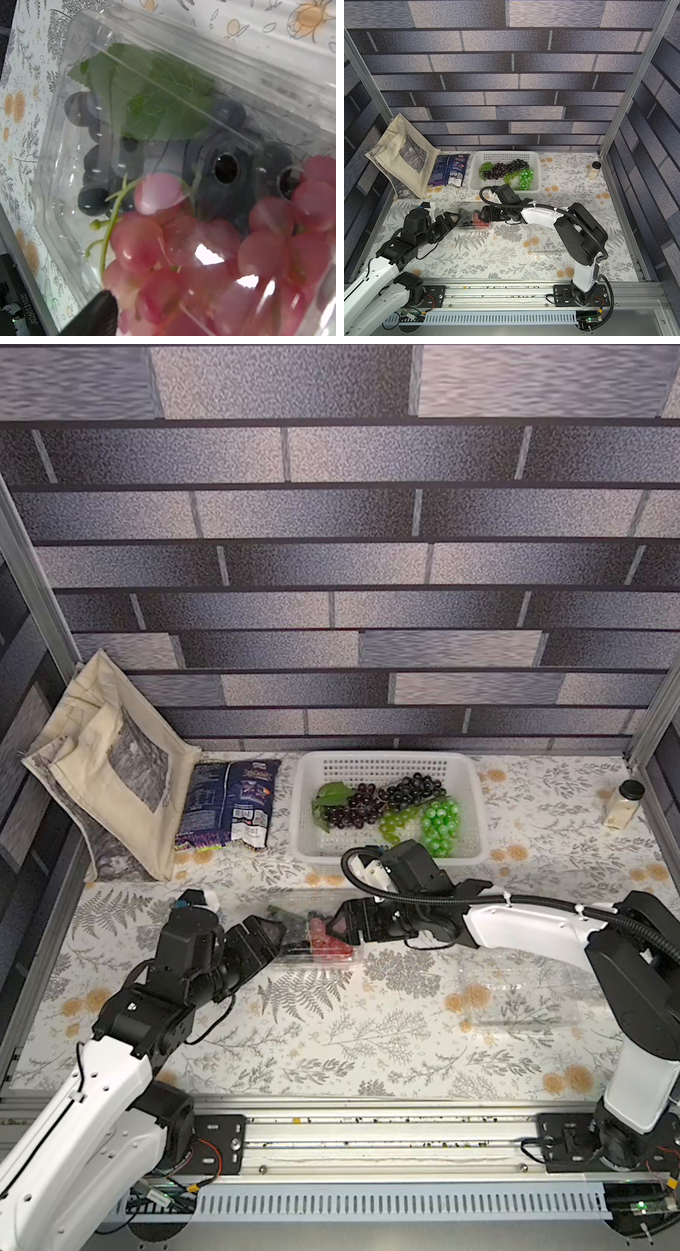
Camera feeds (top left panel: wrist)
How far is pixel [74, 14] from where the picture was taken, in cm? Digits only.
31.8
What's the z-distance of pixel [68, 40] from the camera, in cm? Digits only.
32.6
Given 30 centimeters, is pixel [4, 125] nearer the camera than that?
No
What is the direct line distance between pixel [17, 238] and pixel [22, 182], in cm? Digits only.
6.7
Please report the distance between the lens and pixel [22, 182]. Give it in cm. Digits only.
41.4
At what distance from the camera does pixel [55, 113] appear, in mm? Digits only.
349
